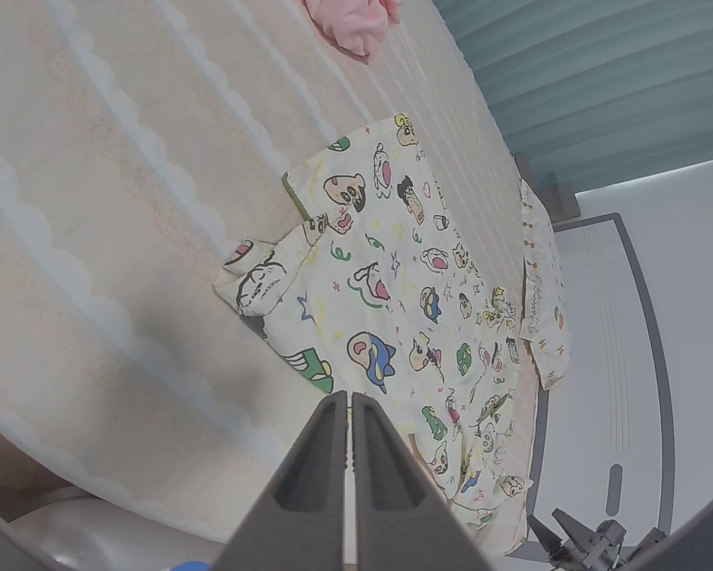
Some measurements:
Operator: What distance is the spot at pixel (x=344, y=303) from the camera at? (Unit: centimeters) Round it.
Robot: Depth: 22 cm.
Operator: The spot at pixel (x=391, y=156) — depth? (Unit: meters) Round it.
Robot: The camera is 0.32 m from the spot at pixel (x=391, y=156).
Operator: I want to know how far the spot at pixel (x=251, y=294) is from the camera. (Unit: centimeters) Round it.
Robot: Approximately 15 cm.
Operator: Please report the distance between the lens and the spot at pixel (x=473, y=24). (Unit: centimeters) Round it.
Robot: Somewhere near 98 cm.
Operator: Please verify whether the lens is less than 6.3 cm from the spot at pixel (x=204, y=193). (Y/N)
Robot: N.
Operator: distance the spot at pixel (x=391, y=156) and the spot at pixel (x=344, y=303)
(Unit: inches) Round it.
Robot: Somewhere around 8 in.
